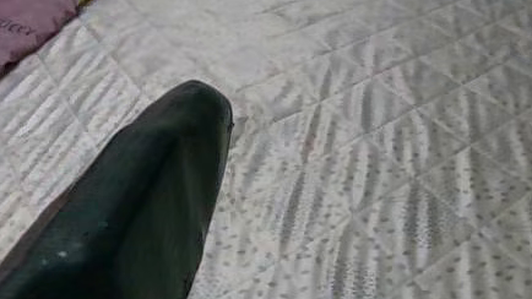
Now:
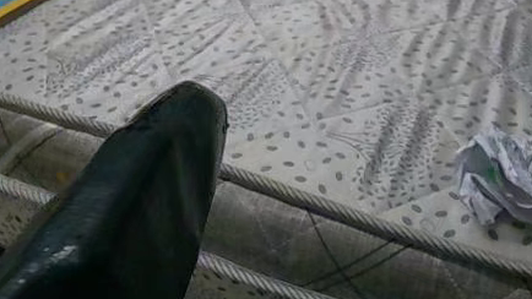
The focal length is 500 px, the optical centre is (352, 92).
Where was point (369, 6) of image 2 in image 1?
hidden
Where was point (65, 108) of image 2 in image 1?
out of view
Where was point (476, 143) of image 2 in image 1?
out of view
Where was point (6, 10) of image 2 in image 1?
out of view
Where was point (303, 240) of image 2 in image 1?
out of view
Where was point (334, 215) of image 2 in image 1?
out of view
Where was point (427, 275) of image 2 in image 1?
out of view
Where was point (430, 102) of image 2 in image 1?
out of view
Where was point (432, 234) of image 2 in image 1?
out of view
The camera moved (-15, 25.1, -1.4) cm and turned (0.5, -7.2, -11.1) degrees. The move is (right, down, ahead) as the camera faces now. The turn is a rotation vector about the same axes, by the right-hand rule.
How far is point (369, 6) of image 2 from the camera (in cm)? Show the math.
Same point in image 1: hidden, so can't triangulate
Depth ≈ 57.8 cm
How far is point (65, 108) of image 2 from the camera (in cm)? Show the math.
Same point in image 1: out of view, so can't triangulate
Depth ≈ 43.2 cm
